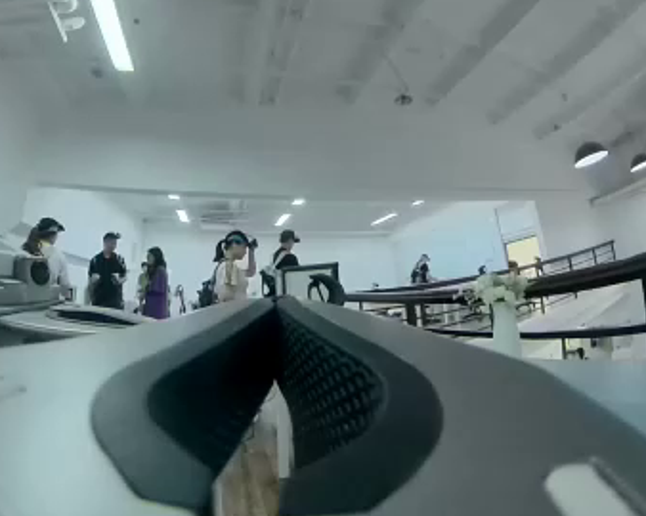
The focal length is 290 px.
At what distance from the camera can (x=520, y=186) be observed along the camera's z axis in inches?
181.94

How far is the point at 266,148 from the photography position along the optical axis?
332.7 centimetres

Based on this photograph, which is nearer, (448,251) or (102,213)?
(102,213)

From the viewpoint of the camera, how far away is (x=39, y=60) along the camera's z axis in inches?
66.72

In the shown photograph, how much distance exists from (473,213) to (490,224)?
0.409 metres

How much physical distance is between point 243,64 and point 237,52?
0.189 m

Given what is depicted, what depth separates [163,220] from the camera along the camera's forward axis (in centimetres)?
498.9

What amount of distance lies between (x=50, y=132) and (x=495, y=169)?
21.944 ft

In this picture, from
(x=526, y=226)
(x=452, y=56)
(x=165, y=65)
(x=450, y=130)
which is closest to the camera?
(x=165, y=65)

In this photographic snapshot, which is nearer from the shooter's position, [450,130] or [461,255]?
[450,130]

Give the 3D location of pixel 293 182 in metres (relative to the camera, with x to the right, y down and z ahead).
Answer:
(-0.354, -0.908, 3.435)

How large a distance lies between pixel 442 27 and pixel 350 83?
1334 millimetres

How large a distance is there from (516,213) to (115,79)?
6959 millimetres

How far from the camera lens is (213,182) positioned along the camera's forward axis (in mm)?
3134

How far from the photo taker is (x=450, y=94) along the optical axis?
379.0cm

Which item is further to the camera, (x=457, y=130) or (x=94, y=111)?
(x=457, y=130)

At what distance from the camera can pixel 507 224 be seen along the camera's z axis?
5.346 meters

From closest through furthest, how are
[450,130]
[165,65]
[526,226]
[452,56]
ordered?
1. [165,65]
2. [452,56]
3. [450,130]
4. [526,226]

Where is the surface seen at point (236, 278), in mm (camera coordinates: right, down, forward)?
(-710, 186, 2388)

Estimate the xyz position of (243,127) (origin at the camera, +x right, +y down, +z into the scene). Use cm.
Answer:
(-98.6, -160.3, 323.8)

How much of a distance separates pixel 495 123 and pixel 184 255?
6.166 m

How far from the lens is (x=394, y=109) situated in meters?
3.868

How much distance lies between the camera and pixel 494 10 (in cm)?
228.4
